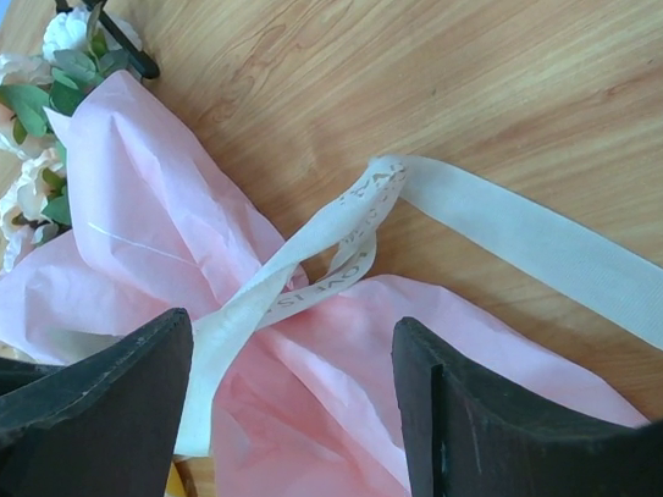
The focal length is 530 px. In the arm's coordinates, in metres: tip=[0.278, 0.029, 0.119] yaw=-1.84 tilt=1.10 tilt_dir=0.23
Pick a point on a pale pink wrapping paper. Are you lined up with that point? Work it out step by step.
Pale pink wrapping paper: pixel (163, 242)
Going straight down, the gripper lands at: (453, 304)
Gap right in the picture ≈ -0.150 m
Gap up in the picture ≈ 0.031 m
Picture right, in the arm's axes = (cos(yaw), sin(yaw)) = (cos(-1.84), sin(-1.84)) = (-0.266, -0.964)
Picture up, in the arm's axes = (-sin(yaw), cos(yaw)) = (0.964, -0.266)
Move = gap right × picture right + gap up × picture up = -0.150 × (-0.266, -0.964) + 0.031 × (0.964, -0.266) = (0.070, 0.136) m
Goal = tip + move = (0.278, 0.029) + (0.070, 0.136) = (0.348, 0.165) m
Length of the move = √(0.070² + 0.136²) = 0.153 m
Lined up (within 0.02 m)? 0.153 ≥ 0.02, so no
